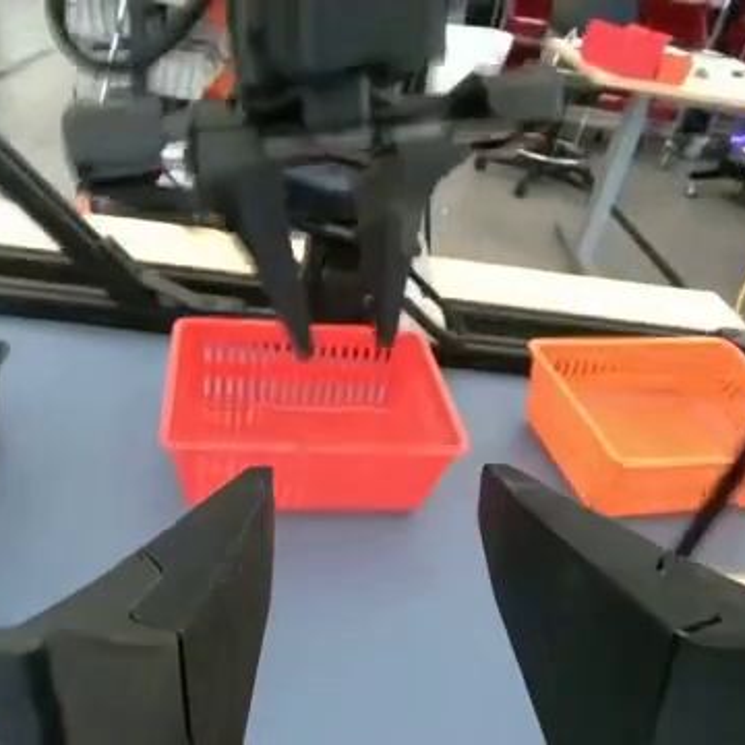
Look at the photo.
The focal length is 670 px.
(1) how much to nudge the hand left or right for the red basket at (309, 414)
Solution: It comes to 0.013 metres left.
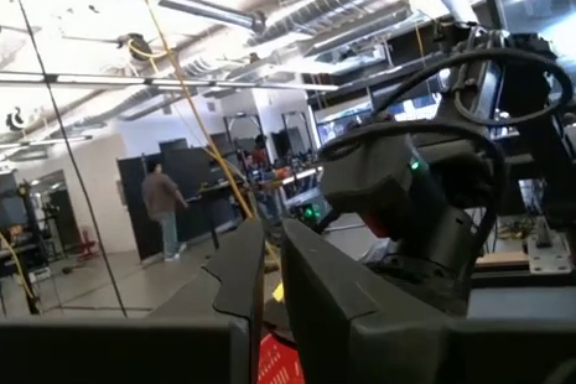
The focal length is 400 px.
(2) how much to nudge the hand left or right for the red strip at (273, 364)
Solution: It comes to 0.032 metres right.
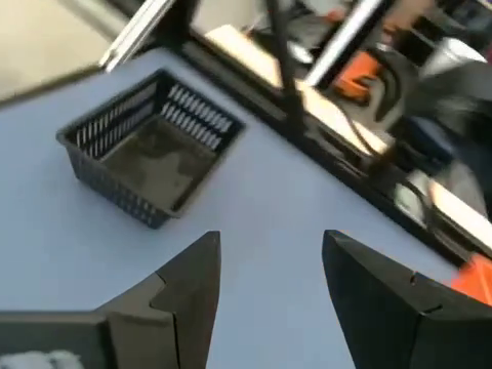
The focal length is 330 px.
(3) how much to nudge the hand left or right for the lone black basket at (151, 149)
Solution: It comes to 0.103 metres left.
